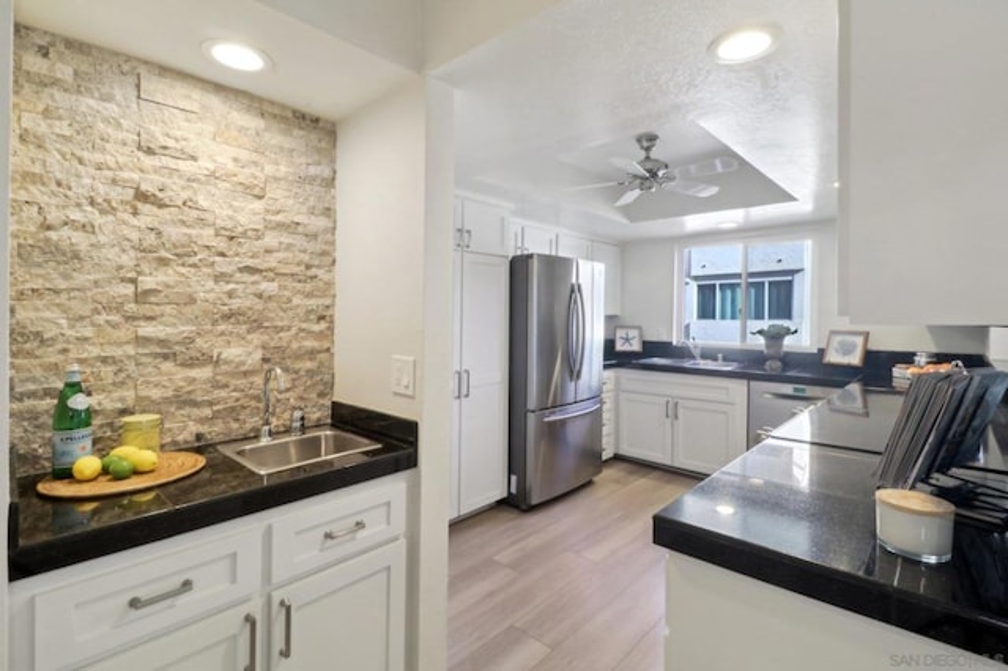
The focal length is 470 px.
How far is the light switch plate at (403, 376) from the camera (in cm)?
162.7
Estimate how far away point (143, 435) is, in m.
1.41
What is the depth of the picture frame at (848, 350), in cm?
373.4
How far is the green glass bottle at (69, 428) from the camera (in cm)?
127.1
